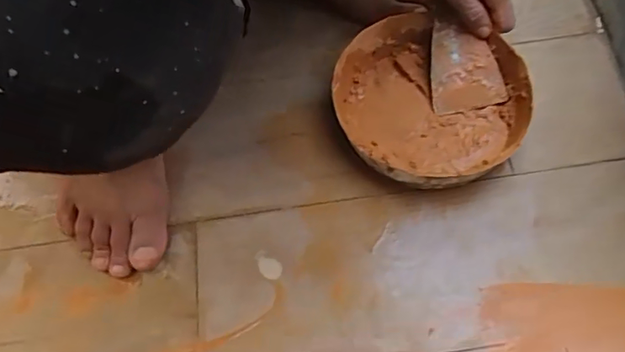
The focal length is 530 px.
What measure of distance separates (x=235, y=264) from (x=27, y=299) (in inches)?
7.28

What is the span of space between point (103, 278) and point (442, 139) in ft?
1.119

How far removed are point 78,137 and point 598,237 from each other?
433mm

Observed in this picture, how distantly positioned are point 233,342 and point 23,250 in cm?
21.7

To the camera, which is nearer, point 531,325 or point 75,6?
point 75,6

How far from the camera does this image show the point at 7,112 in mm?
142

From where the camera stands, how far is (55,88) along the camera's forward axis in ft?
0.452

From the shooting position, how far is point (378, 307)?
1.492 ft

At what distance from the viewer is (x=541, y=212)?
46.7 cm

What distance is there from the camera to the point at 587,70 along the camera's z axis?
529mm

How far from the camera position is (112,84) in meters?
0.143

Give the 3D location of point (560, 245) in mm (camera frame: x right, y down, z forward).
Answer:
(216, 60, 446)

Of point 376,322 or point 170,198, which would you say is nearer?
point 376,322

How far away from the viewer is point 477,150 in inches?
19.96

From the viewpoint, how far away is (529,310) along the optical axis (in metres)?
0.438

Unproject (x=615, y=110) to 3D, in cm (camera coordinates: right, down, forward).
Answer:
(30.1, -6.5, 51.1)

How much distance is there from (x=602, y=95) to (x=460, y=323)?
0.275 meters

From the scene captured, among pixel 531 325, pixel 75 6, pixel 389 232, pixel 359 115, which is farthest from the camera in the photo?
pixel 359 115

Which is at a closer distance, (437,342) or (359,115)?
(437,342)

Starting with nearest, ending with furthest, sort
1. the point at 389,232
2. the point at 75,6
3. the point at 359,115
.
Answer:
the point at 75,6, the point at 389,232, the point at 359,115

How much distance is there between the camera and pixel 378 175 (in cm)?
50.7

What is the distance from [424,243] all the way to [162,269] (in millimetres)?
238

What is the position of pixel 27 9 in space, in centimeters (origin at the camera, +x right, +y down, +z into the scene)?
(-6.3, -3.7, 12.5)
